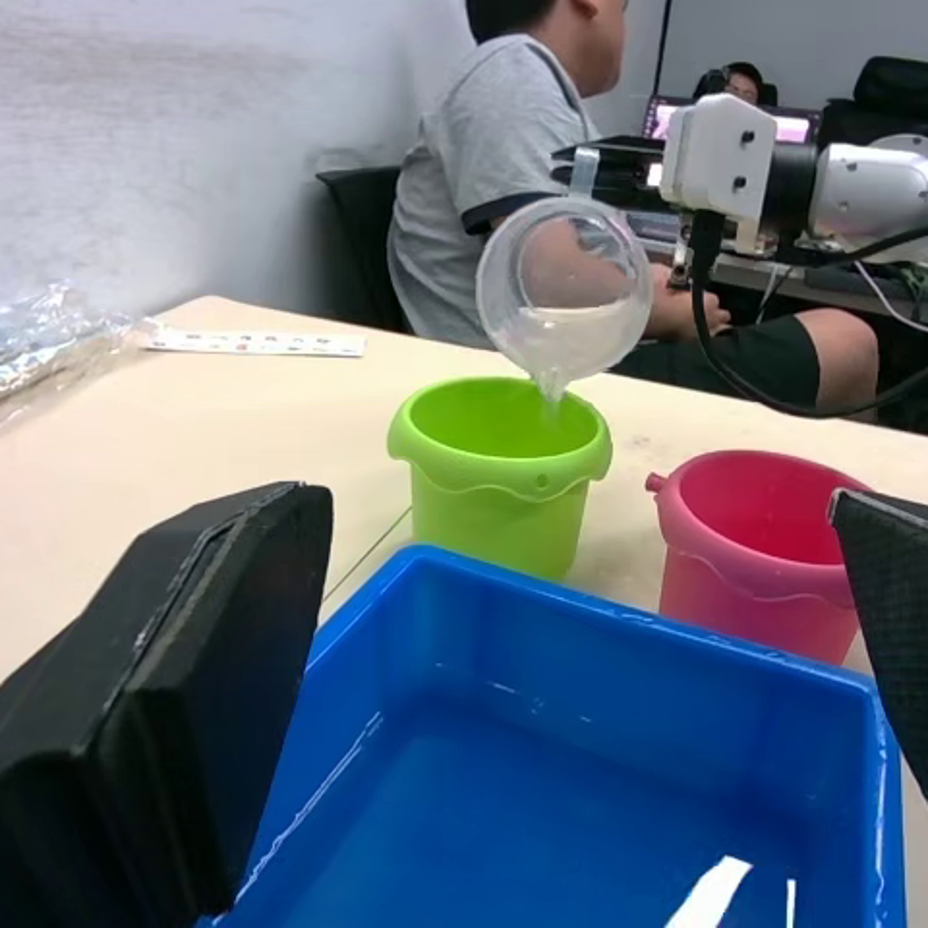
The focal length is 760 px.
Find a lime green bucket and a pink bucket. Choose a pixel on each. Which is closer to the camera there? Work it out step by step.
Lime green bucket: at (505, 463), depth ≈ 37.0 cm
Pink bucket: at (754, 571), depth ≈ 31.3 cm
Depths: 31.3 < 37.0
Answer: pink bucket
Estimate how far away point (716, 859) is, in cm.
28.0
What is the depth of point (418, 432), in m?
0.377
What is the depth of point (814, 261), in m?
0.392
